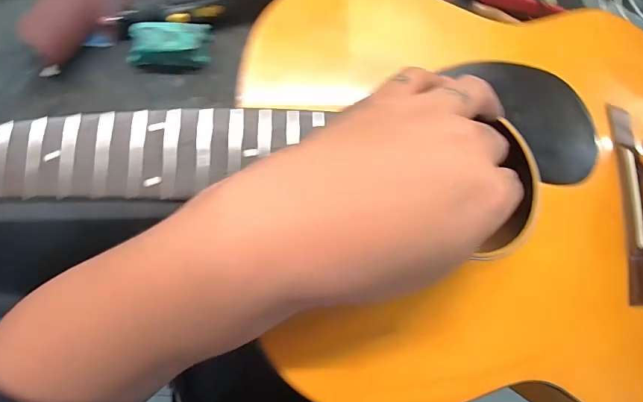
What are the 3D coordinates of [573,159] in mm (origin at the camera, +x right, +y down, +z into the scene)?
(234, -48, 379)

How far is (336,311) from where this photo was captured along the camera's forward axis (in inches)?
9.22

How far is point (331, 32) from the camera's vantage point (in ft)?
0.897

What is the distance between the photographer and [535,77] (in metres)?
0.351

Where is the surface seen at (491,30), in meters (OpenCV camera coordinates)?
(0.125, -0.128, 0.303)

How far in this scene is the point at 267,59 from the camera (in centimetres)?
26.4

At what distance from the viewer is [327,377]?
227mm

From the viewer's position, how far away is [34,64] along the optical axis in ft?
1.055

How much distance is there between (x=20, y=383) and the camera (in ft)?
0.653

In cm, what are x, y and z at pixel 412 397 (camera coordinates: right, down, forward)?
(5.3, 10.6, 23.3)

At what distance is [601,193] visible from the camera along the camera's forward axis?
28.9cm

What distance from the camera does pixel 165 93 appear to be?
1.118 feet

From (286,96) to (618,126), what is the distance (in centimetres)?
25.7
